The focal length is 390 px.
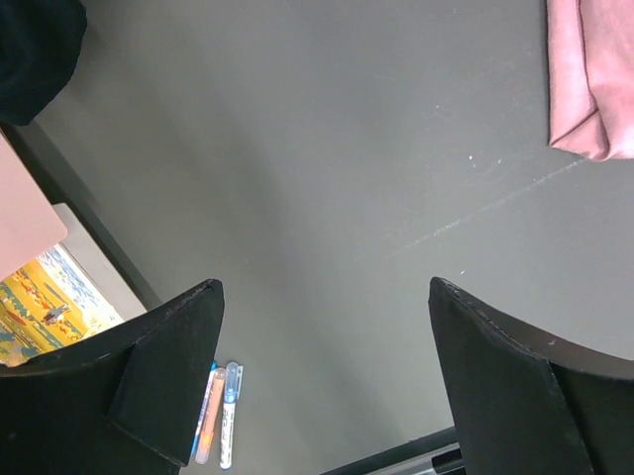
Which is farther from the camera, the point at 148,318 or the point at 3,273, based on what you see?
the point at 3,273

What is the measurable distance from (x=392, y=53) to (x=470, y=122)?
74mm

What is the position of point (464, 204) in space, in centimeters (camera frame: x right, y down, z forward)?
(11.0, -2.6, 30.0)

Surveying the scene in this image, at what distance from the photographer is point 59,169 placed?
1.063 ft

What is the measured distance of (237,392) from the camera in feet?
1.232

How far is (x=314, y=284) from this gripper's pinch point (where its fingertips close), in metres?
0.187

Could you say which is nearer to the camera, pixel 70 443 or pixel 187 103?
pixel 70 443

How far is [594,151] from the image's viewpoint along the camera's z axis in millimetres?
272

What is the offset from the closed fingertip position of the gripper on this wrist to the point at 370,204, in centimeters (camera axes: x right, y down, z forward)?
(3.8, -4.6, 15.8)

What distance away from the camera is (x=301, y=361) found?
363mm

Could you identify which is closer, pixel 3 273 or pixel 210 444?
pixel 3 273

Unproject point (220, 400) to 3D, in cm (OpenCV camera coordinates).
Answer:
(-10.1, 16.1, 38.2)

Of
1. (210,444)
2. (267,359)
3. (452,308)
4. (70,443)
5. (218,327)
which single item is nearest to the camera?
(70,443)

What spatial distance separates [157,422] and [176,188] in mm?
256

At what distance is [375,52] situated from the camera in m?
0.272

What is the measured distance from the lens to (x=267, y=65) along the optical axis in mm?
282

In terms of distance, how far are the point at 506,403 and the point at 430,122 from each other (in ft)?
0.776

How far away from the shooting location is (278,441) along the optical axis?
15.67 inches

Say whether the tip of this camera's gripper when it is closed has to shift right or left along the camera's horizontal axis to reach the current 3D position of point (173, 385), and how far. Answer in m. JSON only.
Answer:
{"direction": "left", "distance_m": 0.040}

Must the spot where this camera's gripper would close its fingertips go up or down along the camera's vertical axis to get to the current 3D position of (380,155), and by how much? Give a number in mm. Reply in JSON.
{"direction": "up", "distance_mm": 82}

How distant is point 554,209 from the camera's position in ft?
0.965

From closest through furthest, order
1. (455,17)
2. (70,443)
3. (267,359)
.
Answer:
1. (70,443)
2. (455,17)
3. (267,359)

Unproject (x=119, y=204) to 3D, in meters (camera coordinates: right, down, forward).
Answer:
(-0.174, -0.029, 0.329)

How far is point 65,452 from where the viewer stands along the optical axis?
0.212 ft

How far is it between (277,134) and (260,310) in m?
0.156

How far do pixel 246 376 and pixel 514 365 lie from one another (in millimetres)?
334

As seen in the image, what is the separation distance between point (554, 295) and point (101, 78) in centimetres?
40.1
